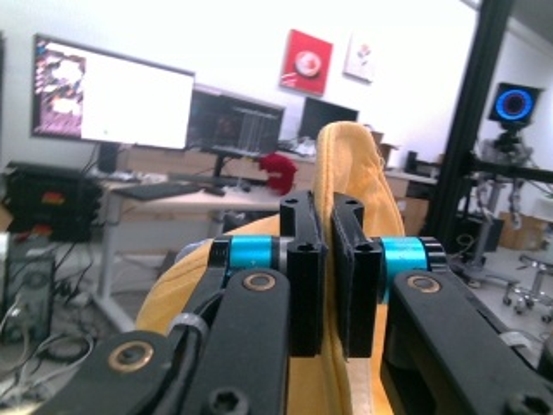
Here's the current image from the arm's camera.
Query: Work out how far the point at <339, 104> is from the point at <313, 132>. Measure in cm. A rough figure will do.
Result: 55 cm
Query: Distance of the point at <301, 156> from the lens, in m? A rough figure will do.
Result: 3.14 m
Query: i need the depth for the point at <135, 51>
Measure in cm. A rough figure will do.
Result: 279 cm
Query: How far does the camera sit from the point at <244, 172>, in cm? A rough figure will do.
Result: 220 cm
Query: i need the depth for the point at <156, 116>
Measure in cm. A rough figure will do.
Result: 167 cm
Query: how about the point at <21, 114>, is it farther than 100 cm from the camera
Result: yes
